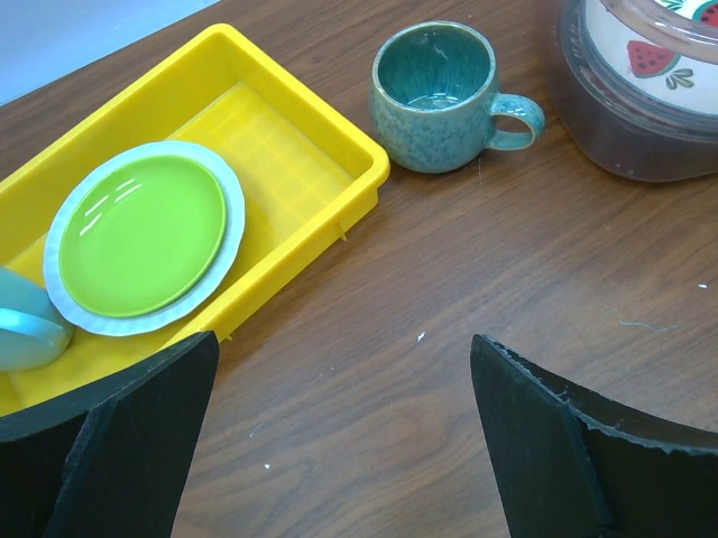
Determine whether the lime-green plate is wider than 0.3 metres.
=> Nope
Which of these two is further from the camera: the lime-green plate, the mug located at (36,335)? Answer in a sentence.
=> The lime-green plate is the more distant one.
